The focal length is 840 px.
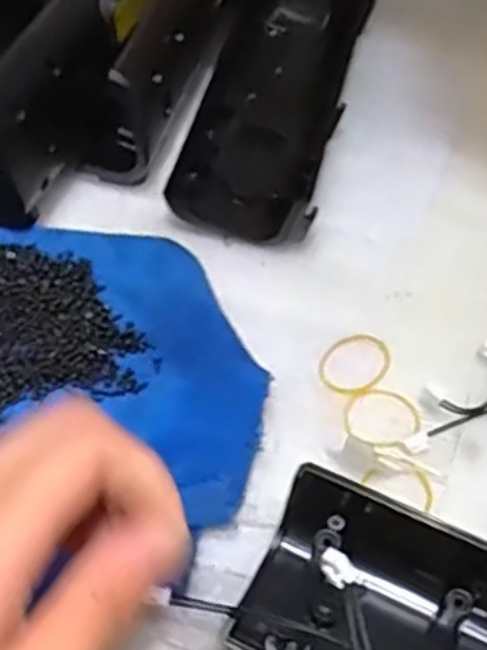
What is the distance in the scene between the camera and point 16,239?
390 mm

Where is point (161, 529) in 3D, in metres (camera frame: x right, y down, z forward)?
(-0.021, 0.054, 0.216)

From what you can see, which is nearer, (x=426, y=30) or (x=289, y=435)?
(x=289, y=435)

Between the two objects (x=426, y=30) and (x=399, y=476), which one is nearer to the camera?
(x=399, y=476)

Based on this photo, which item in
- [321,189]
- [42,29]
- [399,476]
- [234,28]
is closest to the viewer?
[399,476]

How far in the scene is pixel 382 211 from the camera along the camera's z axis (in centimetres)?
41.4

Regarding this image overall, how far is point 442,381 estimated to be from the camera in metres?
0.356

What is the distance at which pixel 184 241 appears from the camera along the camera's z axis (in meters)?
0.394

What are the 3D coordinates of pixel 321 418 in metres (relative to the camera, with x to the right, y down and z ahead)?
(0.032, 0.039, 0.346)

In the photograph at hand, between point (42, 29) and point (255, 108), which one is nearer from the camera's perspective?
point (42, 29)

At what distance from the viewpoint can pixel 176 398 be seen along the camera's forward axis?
33.9cm

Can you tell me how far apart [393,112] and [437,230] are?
0.078 meters

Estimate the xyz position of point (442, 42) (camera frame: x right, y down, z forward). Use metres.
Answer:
(0.113, -0.159, 0.491)

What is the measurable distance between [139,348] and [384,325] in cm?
10.9

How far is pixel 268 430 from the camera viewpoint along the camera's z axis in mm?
341

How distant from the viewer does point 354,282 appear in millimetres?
391

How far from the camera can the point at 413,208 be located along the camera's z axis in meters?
0.417

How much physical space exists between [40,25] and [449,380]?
9.06 inches

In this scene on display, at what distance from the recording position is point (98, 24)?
390mm

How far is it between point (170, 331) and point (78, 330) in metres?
0.039

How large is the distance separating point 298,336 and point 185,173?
98 mm

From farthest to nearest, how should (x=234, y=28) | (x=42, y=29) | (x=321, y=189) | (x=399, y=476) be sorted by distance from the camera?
(x=234, y=28), (x=321, y=189), (x=42, y=29), (x=399, y=476)

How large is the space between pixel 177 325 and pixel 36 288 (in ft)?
0.218
